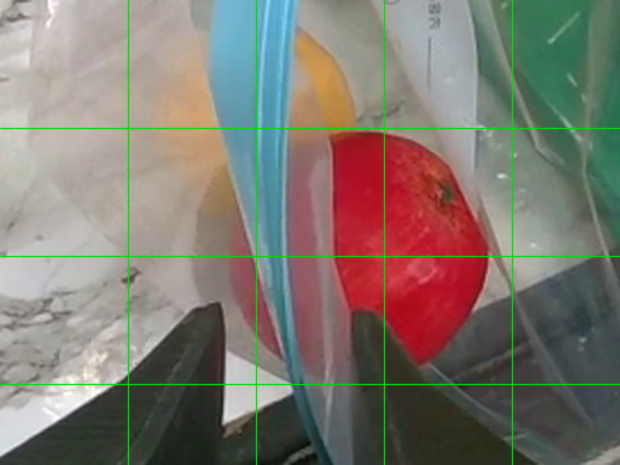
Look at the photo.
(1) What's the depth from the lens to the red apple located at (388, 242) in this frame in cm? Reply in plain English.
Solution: The z-distance from the camera to the red apple located at (388, 242) is 24.6 centimetres.
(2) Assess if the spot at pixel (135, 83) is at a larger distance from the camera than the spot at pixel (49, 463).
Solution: Yes
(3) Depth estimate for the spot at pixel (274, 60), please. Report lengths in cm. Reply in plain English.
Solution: In this image, the depth of the spot at pixel (274, 60) is roughly 14.6 centimetres.
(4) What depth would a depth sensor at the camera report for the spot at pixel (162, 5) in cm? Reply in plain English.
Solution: The distance between the camera and the spot at pixel (162, 5) comes out to 36.0 centimetres.
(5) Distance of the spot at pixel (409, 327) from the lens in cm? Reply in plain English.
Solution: From the lens, the spot at pixel (409, 327) is about 25.0 centimetres away.
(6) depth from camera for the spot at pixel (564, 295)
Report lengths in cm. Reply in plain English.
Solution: From the lens, the spot at pixel (564, 295) is about 42.5 centimetres away.
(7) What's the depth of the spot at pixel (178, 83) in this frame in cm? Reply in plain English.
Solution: The distance between the lens and the spot at pixel (178, 83) is 36.5 centimetres.
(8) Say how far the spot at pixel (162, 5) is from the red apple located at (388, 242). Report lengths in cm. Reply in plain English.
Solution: The distance from the spot at pixel (162, 5) to the red apple located at (388, 242) is 16.9 centimetres.
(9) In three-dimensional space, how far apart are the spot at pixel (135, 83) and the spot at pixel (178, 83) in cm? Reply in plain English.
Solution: From the spot at pixel (135, 83) to the spot at pixel (178, 83) it is 1.7 centimetres.
